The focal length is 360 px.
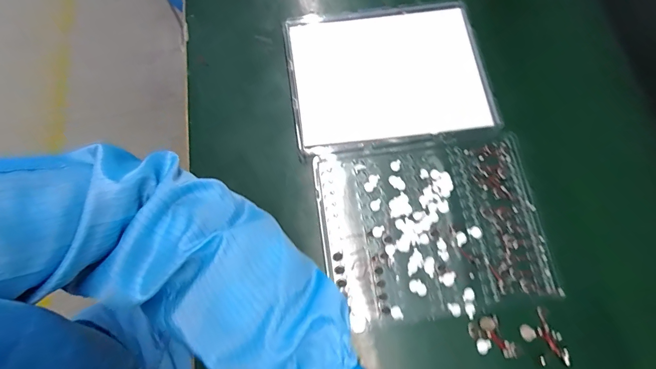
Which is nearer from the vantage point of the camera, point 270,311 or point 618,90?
point 270,311

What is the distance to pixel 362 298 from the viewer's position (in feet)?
1.10

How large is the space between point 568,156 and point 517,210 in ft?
0.59

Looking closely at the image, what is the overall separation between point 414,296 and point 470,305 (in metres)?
0.05

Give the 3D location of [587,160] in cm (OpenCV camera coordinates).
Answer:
(33.2, -3.1, 46.4)

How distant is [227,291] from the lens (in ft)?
0.87

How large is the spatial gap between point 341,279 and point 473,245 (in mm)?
131

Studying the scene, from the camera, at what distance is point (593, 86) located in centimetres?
45.6

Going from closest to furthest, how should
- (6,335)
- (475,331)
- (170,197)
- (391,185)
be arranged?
1. (6,335)
2. (170,197)
3. (475,331)
4. (391,185)

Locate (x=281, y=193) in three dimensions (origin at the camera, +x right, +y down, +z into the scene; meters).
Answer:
(-0.047, 0.009, 0.360)

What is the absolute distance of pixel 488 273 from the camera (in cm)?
34.0

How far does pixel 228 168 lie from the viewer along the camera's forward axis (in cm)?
36.1

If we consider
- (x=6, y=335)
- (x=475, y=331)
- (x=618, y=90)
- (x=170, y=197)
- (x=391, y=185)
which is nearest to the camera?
(x=6, y=335)

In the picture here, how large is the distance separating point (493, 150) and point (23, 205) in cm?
39.4

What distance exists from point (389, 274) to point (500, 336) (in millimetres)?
110

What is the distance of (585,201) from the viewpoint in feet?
1.51

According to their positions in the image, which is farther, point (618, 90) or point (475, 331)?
point (618, 90)

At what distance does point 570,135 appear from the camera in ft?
1.54

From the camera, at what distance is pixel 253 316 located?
0.852 feet

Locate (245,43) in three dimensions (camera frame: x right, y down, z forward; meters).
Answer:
(-0.092, -0.158, 0.406)

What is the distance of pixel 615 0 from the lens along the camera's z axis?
55.7 centimetres

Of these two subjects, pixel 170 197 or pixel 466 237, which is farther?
pixel 466 237

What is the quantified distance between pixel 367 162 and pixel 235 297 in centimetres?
18.5
